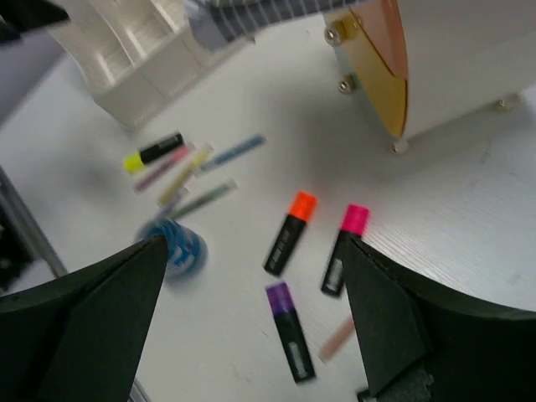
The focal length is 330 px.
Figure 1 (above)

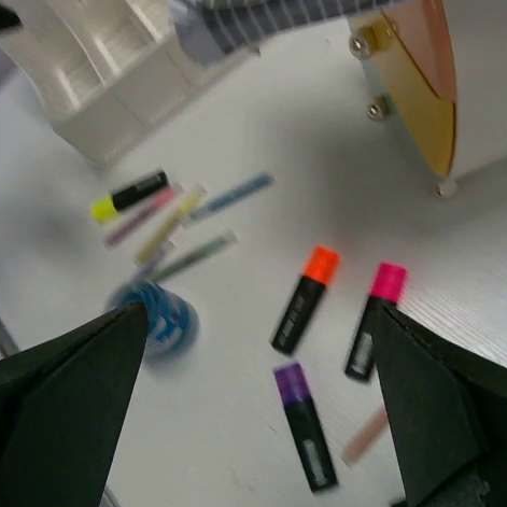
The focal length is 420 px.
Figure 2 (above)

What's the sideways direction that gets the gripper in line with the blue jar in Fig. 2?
left
